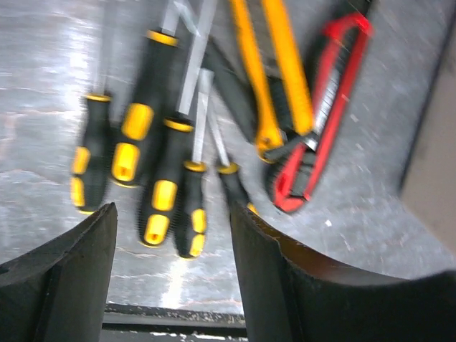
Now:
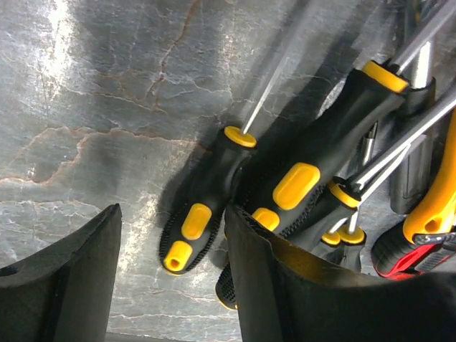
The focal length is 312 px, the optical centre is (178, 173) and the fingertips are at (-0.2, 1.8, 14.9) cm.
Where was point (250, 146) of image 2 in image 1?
[106, 101]
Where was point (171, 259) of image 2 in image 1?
[73, 195]
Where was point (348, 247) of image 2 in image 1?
[223, 176]
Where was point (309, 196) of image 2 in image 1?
[152, 128]
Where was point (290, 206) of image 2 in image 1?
[141, 137]
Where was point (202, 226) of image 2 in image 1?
[84, 163]
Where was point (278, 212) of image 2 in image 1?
[135, 144]
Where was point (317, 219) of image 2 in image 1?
[164, 145]
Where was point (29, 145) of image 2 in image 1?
out of view
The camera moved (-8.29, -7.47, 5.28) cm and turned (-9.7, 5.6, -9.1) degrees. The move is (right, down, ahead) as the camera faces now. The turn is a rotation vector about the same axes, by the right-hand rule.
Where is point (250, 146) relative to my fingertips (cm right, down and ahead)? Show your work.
In image 1: (106, 101)
Lens distortion: small
Corrected for the turn = (106, 101) rotated by (9.7, -5.6, 9.1) degrees = (86, 26)
Parallax in x = 86 − 250 = -164 px
Pixels from centre = 86 − 178 = -92 px
Depth = (focal length × move right − pixels from centre × move ahead) / parallax = (312 × (-8.29) − (-92) × 5.28) / (-164) = (-2586.48 − (-485.76)) / (-164) = -2100.72 / (-164) = 12.8 cm
Right of the camera = (x − centre x) × depth / focal length = (250 − 178) × 12.8 / 312 = 3.0 cm
Down from the camera = (y − centre y) × depth / focal length = (146 − 173) × 12.8 / 312 = -1.1 cm
From the fingertips = (right, down, depth) − fingertips = (3.0, -1.1, 12.8) − (-0.2, 1.8, 14.9) = (3.2, -2.9, -2.1) cm
Would closing now pinch that exact spot? no
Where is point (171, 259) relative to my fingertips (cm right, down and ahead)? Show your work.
In image 1: (73, 195)
Lens distortion: small
Corrected for the turn = (73, 195) rotated by (9.7, -5.6, 9.1) degrees = (39, 122)
Parallax in y = 122 − 259 = -137 px
Pixels from centre = 122 − 173 = -51 px
Depth = (focal length × move down − pixels from centre × move ahead) / parallax = (312 × (-7.47) − (-51) × 5.28) / (-137) = (-2330.64 − (-269.28)) / (-137) = -2061.36 / (-137) = 15.0 cm
Right of the camera = (x − centre x) × depth / focal length = (171 − 178) × 15.0 / 312 = -0.3 cm
Down from the camera = (y − centre y) × depth / focal length = (259 − 173) × 15.0 / 312 = 4.1 cm
From the fingertips = (right, down, depth) − fingertips = (-0.3, 4.1, 15.0) − (-0.2, 1.8, 14.9) = (-0.1, 2.3, 0.1) cm
Would closing now pinch that exact spot? maybe
